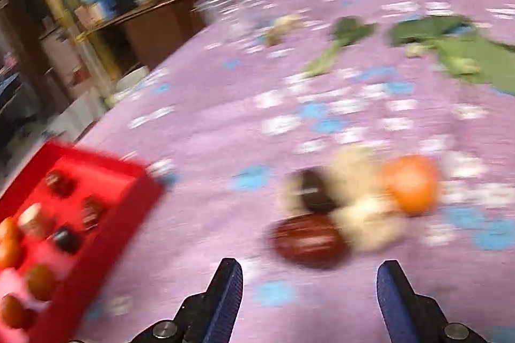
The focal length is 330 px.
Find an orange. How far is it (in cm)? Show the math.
Location: (412, 177)
Opposite edges: (403, 156), (425, 212)
Size in pixels = sqrt((425 - 403)^2 + (212 - 156)^2) = 60 px
Real size: about 3.5 cm
Depth = focal length * real size / size in pixels = 330 * 3.5 / 60 = 19.2 cm
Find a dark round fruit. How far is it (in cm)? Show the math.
Location: (314, 194)
Opposite edges: (302, 170), (324, 214)
Size in pixels = sqrt((324 - 302)^2 + (214 - 170)^2) = 49 px
Real size: about 2.9 cm
Depth = focal length * real size / size in pixels = 330 * 2.9 / 49 = 19.5 cm
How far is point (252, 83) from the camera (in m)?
0.366
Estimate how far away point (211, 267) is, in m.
0.207
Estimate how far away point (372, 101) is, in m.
0.287
